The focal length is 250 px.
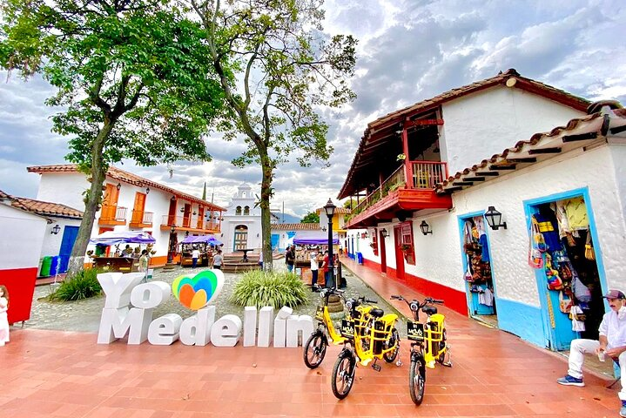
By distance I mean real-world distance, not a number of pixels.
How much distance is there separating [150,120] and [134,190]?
341 inches

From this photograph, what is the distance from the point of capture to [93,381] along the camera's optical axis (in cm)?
319

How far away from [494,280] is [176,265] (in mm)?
19077

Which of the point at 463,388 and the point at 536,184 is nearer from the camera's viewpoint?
the point at 463,388

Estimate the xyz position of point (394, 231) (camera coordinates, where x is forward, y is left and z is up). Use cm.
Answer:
(1126, -370, -100)

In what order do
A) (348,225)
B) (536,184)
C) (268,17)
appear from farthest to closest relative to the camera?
(348,225) > (268,17) > (536,184)

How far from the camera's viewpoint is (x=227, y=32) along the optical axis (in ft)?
28.3

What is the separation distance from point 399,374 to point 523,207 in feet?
11.7

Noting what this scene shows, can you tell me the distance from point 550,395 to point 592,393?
51 centimetres

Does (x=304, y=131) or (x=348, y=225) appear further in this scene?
(x=348, y=225)

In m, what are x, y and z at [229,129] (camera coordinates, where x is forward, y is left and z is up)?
(10.33, 3.47, 3.31)

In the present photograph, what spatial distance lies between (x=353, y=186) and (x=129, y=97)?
1088 cm

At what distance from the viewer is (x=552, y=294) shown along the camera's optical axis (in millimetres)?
4121

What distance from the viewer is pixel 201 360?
385 centimetres

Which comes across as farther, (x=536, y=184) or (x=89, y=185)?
(x=89, y=185)

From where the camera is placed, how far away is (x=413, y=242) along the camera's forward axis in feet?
29.7

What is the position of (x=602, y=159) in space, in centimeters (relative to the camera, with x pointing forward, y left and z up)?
(325, -378, 64)

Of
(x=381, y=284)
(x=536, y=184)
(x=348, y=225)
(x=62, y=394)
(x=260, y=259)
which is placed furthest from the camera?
(x=260, y=259)

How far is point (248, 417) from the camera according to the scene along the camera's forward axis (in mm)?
2539

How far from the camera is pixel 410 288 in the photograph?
9.31 meters

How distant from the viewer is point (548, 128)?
23.0ft

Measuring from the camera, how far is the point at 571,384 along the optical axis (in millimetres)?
3062

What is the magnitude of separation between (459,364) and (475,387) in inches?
25.1
